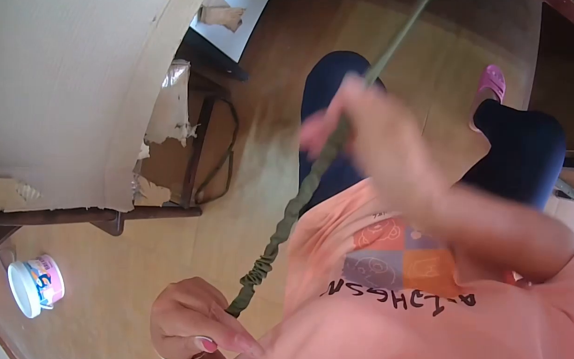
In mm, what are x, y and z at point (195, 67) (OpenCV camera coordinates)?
(-272, -330, 765)

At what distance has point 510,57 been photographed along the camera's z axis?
0.700 metres

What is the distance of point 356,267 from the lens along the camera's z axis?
281mm

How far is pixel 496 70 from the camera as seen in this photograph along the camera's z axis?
0.700m

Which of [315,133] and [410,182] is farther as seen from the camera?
[315,133]

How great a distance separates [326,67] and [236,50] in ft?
1.205

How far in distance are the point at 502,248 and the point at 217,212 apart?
0.870 m

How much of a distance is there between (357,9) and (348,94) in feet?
2.538

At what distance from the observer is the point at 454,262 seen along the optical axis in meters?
0.242

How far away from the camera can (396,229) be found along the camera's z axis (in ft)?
0.956

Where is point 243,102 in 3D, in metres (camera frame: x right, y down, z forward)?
(-0.141, -0.246, 0.887)

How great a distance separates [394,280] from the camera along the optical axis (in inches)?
10.14

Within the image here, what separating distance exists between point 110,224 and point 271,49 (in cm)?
68.3

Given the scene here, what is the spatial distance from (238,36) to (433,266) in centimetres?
69.1

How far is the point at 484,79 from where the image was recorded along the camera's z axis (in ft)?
2.272

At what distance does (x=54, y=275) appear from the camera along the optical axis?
1190mm

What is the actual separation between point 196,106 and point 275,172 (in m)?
0.319

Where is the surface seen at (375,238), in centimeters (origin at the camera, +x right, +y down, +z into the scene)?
(9.7, 6.4, 30.0)

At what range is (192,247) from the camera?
3.183 ft
